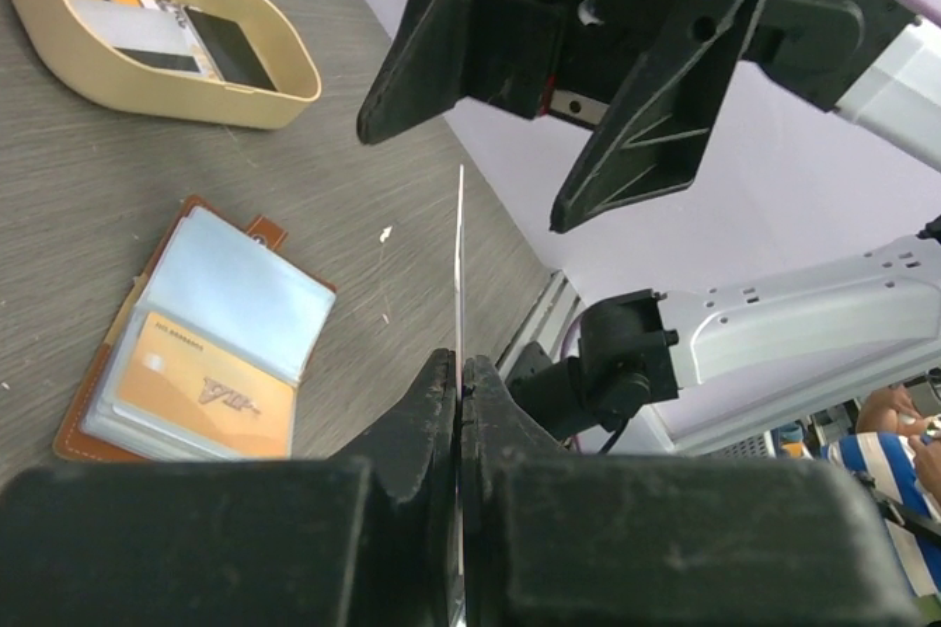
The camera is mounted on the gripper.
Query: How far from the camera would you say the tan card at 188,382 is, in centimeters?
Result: around 27.8 centimeters
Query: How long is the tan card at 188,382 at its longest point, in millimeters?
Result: around 84 millimeters
